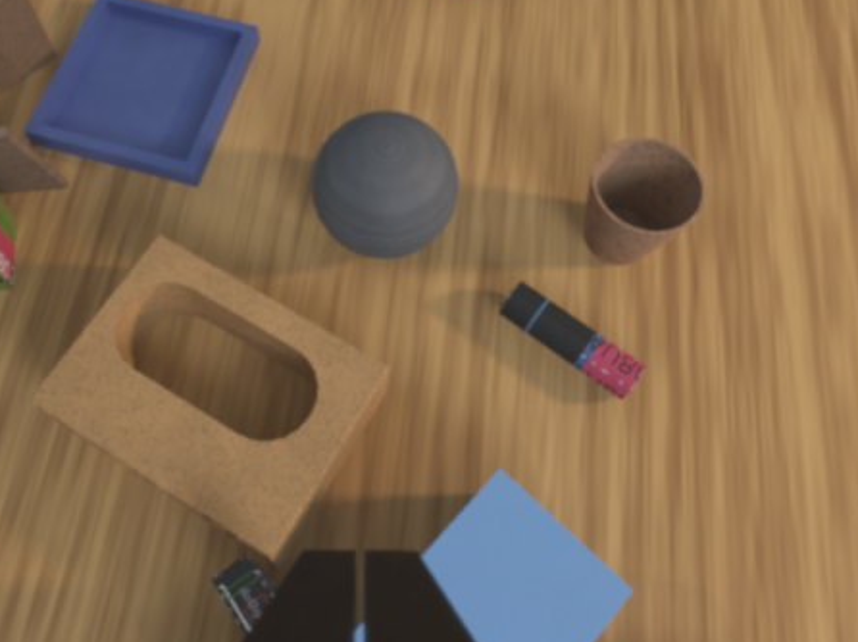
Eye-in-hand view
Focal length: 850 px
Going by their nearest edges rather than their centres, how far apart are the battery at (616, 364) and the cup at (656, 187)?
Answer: Approx. 1.4in
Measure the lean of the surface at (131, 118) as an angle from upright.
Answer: Approx. 90°
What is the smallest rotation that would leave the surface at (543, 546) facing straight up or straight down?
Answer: Approx. 0°
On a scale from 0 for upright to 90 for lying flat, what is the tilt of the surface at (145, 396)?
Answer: Approx. 90°
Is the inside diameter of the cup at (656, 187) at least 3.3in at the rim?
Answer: No
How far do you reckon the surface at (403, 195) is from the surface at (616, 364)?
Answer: Approx. 4.6in
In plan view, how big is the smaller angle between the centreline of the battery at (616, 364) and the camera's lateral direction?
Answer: Approx. 37°
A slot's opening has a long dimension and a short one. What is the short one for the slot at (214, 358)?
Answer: Approx. 1.6in
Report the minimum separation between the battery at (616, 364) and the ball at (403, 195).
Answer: Approx. 1.6in
